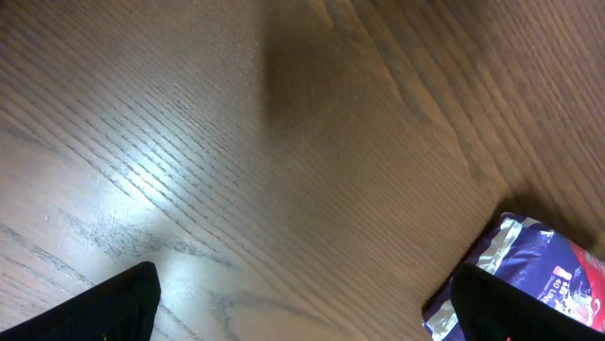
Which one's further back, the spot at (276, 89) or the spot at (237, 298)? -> The spot at (237, 298).
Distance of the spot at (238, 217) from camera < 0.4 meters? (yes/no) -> Yes.
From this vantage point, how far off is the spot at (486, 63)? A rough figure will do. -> ~0.24 meters.
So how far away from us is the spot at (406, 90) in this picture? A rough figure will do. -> ~0.23 meters.
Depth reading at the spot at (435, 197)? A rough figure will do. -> ~0.26 meters.
